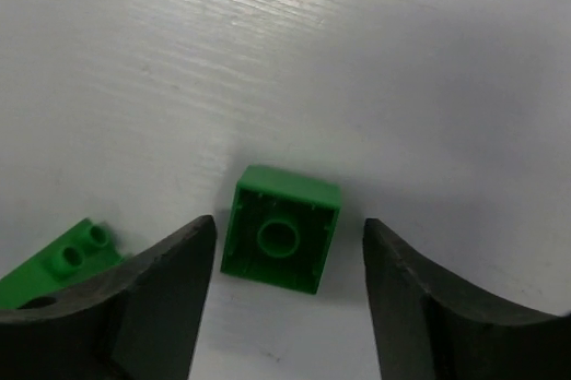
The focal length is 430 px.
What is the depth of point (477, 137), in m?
0.133
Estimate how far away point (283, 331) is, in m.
0.160
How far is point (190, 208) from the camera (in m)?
0.147
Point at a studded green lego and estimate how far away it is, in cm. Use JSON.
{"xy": [283, 211], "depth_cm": 13.5}
